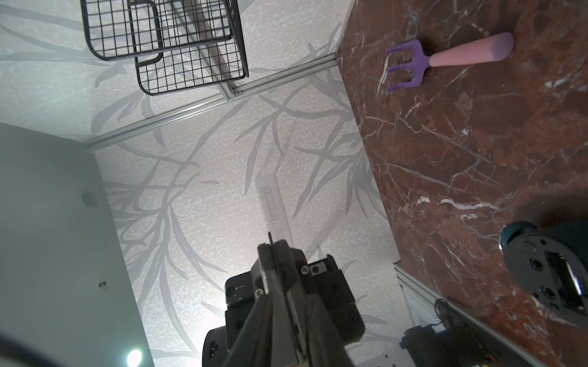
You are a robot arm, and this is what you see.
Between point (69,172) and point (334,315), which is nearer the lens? point (334,315)
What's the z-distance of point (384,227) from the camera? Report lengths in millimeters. ~752mm
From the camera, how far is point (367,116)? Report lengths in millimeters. ~604mm
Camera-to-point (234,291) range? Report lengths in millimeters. ~169mm
